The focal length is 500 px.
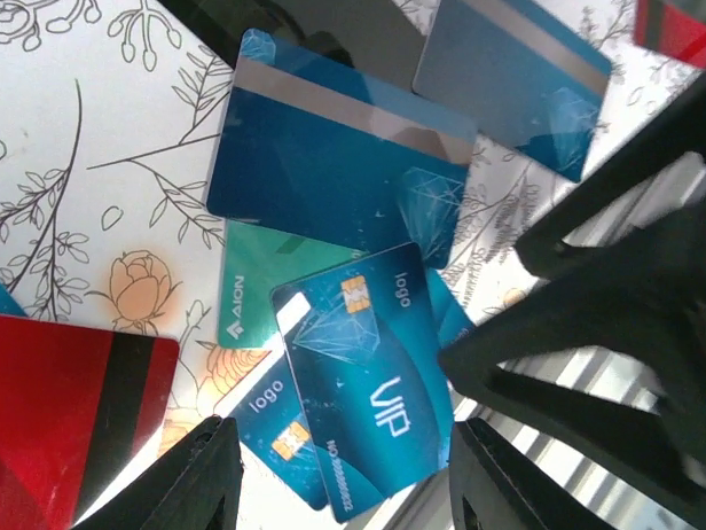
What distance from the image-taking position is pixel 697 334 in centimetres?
7.1

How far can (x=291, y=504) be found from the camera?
6.28 inches

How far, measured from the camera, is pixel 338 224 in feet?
0.52

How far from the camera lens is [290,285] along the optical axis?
152 mm

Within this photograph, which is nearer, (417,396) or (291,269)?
(291,269)

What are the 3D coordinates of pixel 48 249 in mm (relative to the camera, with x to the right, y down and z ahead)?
(-77, -4, 123)

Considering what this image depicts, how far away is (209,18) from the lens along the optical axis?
134 millimetres

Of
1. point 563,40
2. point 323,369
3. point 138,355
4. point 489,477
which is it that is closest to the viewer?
point 489,477

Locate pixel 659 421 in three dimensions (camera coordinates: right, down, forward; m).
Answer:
(0.066, 0.034, 0.108)

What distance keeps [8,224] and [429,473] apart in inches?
6.13

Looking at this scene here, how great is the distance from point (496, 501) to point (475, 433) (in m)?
0.01

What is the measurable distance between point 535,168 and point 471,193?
0.104 ft

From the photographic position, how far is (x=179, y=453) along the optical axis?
7.5 cm

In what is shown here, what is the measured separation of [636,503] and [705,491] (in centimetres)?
16.9

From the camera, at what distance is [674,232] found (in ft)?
0.25

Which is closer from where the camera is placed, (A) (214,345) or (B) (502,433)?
(A) (214,345)

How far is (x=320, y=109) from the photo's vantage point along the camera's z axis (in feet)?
0.49

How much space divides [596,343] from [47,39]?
140 millimetres

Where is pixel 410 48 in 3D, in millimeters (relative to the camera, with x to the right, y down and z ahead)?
(19, -71, 163)

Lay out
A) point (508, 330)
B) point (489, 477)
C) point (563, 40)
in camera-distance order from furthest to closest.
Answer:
point (563, 40), point (508, 330), point (489, 477)

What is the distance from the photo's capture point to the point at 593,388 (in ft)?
0.71

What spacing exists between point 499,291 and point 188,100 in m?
0.13

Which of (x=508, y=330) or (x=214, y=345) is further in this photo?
(x=214, y=345)
